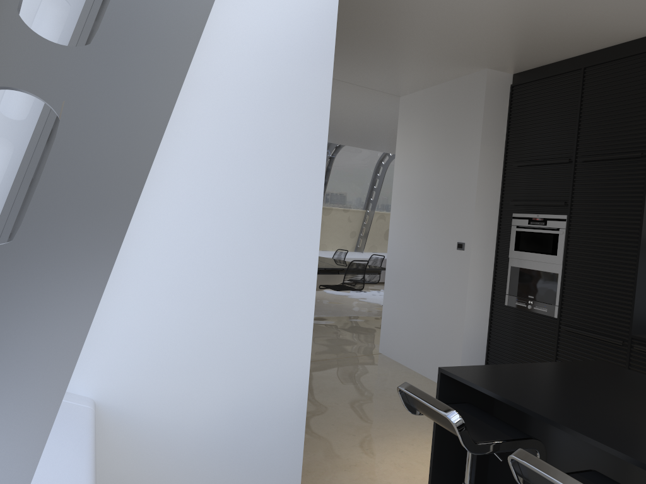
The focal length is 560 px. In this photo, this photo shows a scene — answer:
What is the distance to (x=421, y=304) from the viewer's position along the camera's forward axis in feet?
18.6

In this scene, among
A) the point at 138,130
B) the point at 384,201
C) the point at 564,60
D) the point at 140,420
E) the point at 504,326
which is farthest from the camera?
the point at 384,201

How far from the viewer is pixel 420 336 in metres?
5.63

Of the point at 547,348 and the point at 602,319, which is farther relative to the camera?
the point at 547,348

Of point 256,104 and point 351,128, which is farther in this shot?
point 351,128

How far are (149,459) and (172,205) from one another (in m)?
1.14

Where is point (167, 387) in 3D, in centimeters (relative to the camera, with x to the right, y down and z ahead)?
(-70, 66, 251)

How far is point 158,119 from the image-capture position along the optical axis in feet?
2.73

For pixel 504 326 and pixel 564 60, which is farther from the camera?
pixel 504 326

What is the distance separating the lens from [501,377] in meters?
2.43

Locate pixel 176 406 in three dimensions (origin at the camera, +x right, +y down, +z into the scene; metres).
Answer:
(-0.66, 0.75, 2.53)

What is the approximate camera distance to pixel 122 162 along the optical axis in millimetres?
817

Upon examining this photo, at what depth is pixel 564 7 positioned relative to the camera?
347 centimetres

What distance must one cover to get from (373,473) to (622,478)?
160cm

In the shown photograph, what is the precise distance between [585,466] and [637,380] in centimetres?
62

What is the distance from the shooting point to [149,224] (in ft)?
7.99

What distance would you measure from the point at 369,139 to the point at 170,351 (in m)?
7.71

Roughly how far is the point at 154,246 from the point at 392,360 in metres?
4.09

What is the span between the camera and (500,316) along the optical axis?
16.3ft

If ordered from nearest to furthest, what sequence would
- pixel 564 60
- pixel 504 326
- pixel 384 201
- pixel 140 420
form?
pixel 140 420 < pixel 564 60 < pixel 504 326 < pixel 384 201

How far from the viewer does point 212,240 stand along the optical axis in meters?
2.55

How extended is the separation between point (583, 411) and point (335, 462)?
1.79 metres

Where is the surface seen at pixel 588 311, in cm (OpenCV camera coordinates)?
(196, 52, 413)
